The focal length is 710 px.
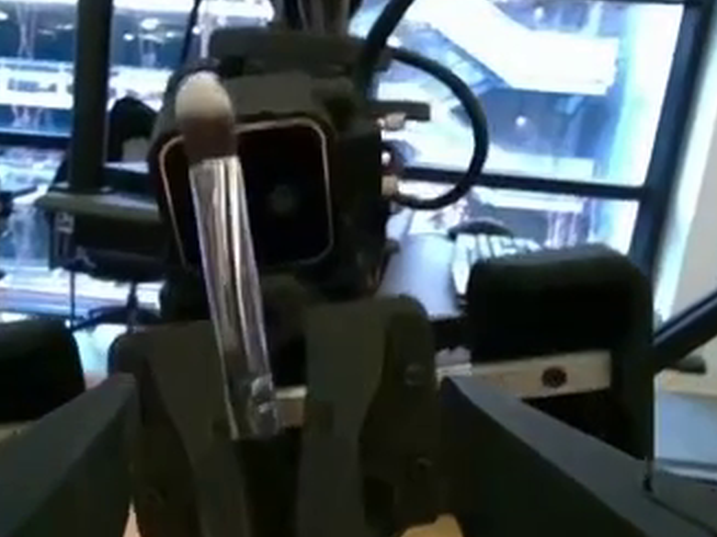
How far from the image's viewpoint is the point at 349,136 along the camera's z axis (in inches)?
7.51

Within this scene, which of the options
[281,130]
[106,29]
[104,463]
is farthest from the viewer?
[106,29]

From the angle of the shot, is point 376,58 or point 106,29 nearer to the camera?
point 376,58

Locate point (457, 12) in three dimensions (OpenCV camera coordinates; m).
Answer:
(0.400, -1.089, 3.163)

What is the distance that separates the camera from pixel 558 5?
3186 millimetres

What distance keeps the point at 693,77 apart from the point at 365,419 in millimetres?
3433

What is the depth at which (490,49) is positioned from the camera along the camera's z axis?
10.539ft

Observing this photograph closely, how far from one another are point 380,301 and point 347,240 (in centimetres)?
3.5

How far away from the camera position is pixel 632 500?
0.07 metres

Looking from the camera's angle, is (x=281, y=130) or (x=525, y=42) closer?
(x=281, y=130)

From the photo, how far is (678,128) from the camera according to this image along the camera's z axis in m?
3.26

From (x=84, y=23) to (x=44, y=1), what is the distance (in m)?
2.34

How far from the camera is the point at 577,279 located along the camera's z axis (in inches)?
7.21

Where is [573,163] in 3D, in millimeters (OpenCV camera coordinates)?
(921, -461, 3357)

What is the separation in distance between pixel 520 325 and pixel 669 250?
10.715 feet

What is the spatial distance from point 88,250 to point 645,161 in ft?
9.56

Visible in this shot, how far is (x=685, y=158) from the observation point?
3.21 meters

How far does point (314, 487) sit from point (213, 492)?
19 millimetres

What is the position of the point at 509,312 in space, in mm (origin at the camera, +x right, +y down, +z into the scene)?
(37, 11, 188)

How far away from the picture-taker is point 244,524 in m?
0.12

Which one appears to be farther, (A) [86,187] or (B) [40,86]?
(B) [40,86]

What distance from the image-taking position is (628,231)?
340.9 centimetres

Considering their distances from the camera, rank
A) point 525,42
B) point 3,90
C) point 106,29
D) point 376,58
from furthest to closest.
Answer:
1. point 525,42
2. point 3,90
3. point 106,29
4. point 376,58
